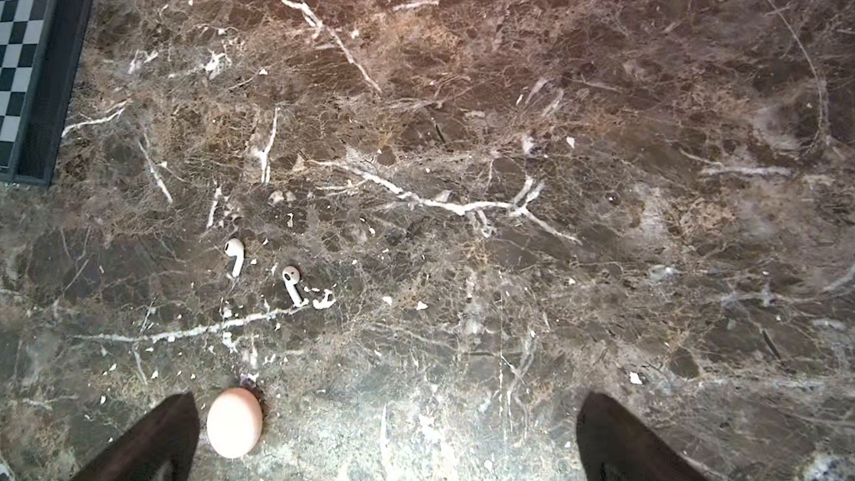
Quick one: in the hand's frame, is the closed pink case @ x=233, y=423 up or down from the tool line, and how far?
0.212 m down
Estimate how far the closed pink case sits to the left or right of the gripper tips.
0.123 m left
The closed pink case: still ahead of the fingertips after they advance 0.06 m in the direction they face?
Yep
